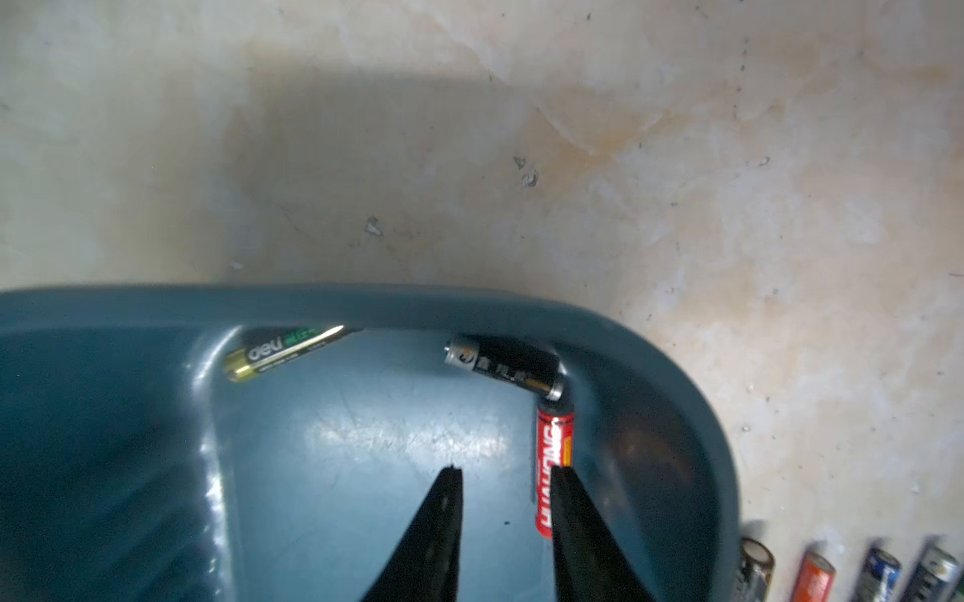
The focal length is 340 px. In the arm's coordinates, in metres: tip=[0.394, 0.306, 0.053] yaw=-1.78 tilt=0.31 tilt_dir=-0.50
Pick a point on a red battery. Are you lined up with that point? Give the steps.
Red battery: pixel (554, 412)
Going straight down, the gripper lands at: (495, 424)
Gap right in the image ~ 0.020 m
Gap up in the image ~ 0.007 m
Image right, in the arm's axes = (cos(yaw), sin(yaw)) = (cos(-1.78), sin(-1.78)) = (-0.208, -0.978)
Image up, in the arm's axes = (-sin(yaw), cos(yaw)) = (0.978, -0.208)
Move = gap right * image right + gap up * image up = 0.020 * (-0.208, -0.978) + 0.007 * (0.978, -0.208) = (0.003, -0.021) m
Target = tip + move = (0.394, 0.306) + (0.003, -0.021) = (0.397, 0.285) m
Distance to move = sqrt(0.003**2 + (-0.021)**2) = 0.021 m
Lined up (within 0.02 m)? 0.021 >= 0.02, so no
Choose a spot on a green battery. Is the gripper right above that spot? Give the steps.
Green battery: pixel (272, 345)
Going straight down, the gripper lands at: (495, 424)
Gap right in the image ~ -0.072 m
Gap up in the image ~ 0.033 m
Image right, in the arm's axes = (cos(yaw), sin(yaw)) = (cos(-1.78), sin(-1.78)) = (-0.208, -0.978)
Image up, in the arm's axes = (-sin(yaw), cos(yaw)) = (0.978, -0.208)
Move = gap right * image right + gap up * image up = -0.072 * (-0.208, -0.978) + 0.033 * (0.978, -0.208) = (0.047, 0.064) m
Target = tip + move = (0.394, 0.306) + (0.047, 0.064) = (0.441, 0.370) m
Distance to move = sqrt(0.047**2 + 0.064**2) = 0.079 m
Lined up (within 0.02 m)? 0.079 >= 0.02, so no
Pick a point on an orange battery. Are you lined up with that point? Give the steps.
Orange battery: pixel (818, 565)
Going straight down, the gripper lands at: (495, 424)
Gap right in the image ~ 0.150 m
Gap up in the image ~ -0.075 m
Image right, in the arm's axes = (cos(yaw), sin(yaw)) = (cos(-1.78), sin(-1.78)) = (-0.208, -0.978)
Image up, in the arm's axes = (-sin(yaw), cos(yaw)) = (0.978, -0.208)
Move = gap right * image right + gap up * image up = 0.150 * (-0.208, -0.978) + (-0.075) * (0.978, -0.208) = (-0.105, -0.131) m
Target = tip + move = (0.394, 0.306) + (-0.105, -0.131) = (0.289, 0.175) m
Distance to move = sqrt((-0.105)**2 + (-0.131)**2) = 0.168 m
Lined up (within 0.02 m)? 0.168 >= 0.02, so no
